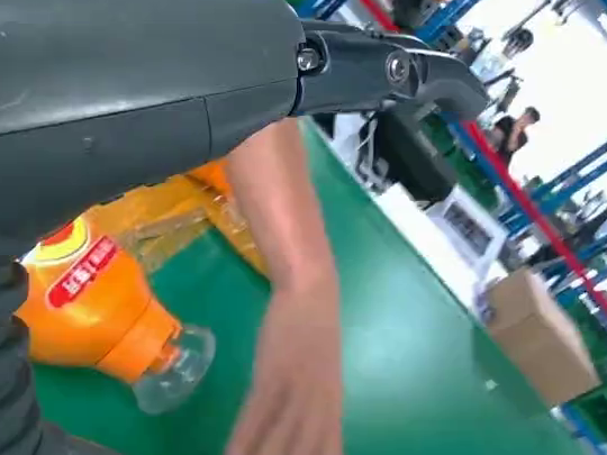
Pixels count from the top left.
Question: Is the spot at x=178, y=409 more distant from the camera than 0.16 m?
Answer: yep

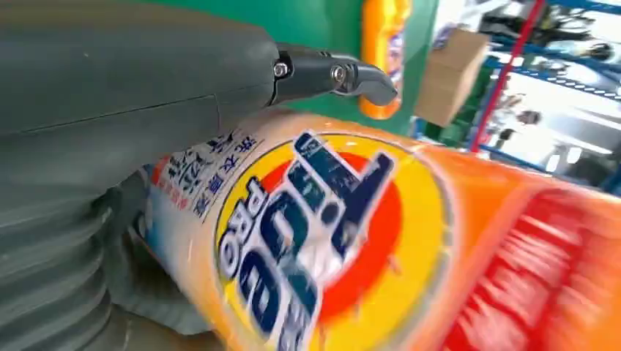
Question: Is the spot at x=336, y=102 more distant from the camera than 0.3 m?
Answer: yep

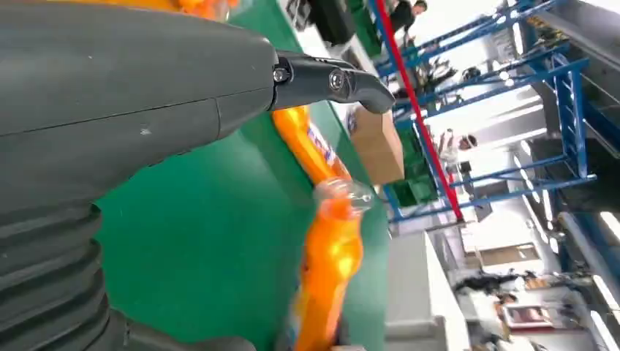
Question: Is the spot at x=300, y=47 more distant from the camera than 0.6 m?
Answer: yep

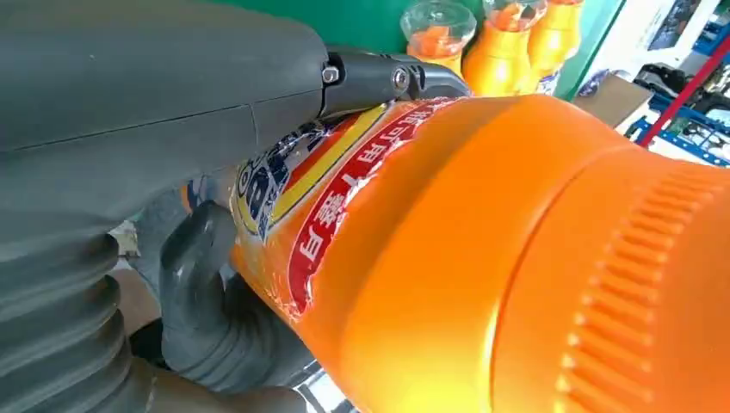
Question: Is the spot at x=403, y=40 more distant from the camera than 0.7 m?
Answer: nope

